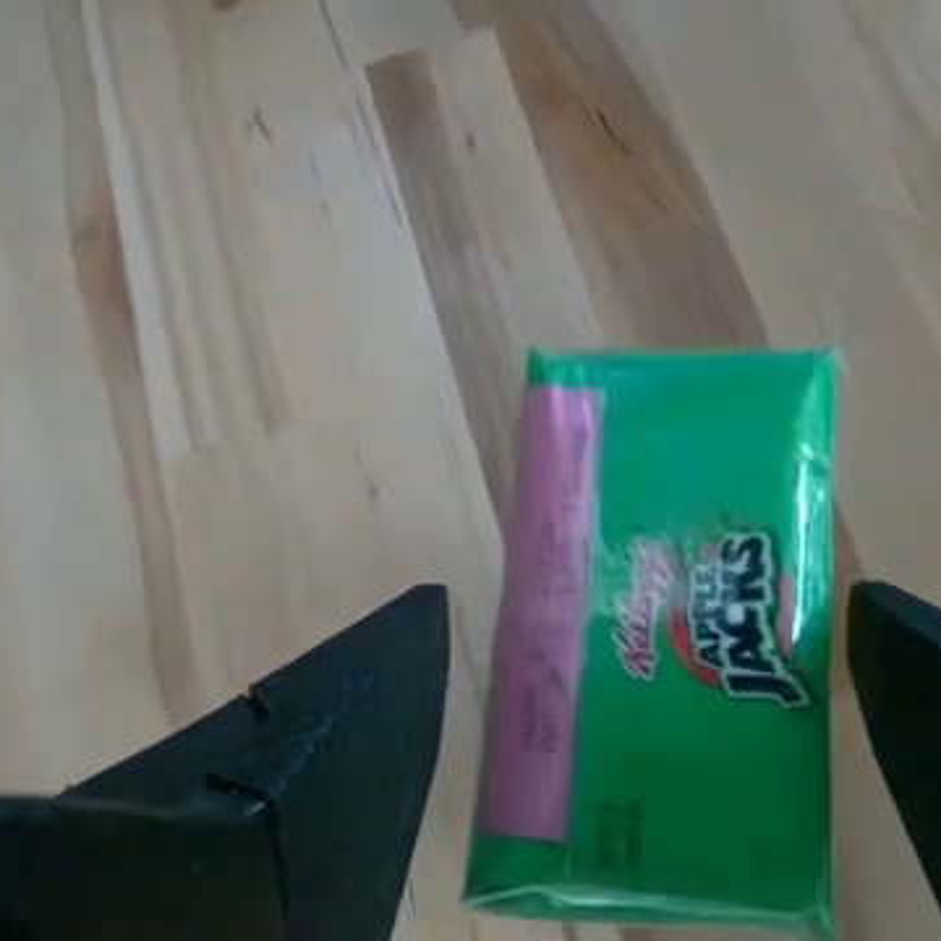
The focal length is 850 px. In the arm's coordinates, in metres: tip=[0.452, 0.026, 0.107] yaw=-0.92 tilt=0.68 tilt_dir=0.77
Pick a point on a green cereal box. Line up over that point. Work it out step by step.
Green cereal box: at (660, 639)
Where the gripper would land: (659, 615)
Offset right in the picture ≈ 0.001 m
Offset up in the picture ≈ -0.004 m
Picture right, in the arm's axes = (cos(yaw), sin(yaw)) = (cos(-0.92), sin(-0.92)) = (0.606, -0.796)
Picture up, in the arm's axes = (-sin(yaw), cos(yaw)) = (0.796, 0.606)
Move = offset right × picture right + offset up × picture up = 0.001 × (0.606, -0.796) + (-0.004) × (0.796, 0.606) = (-0.003, -0.003) m
New position = tip + move = (0.452, 0.026) + (-0.003, -0.003) = (0.449, 0.023) m
Distance to move = √((-0.003)² + (-0.003)²) = 0.004 m
Lined up to begin with (within 0.02 m)? 0.004 < 0.02, so yes
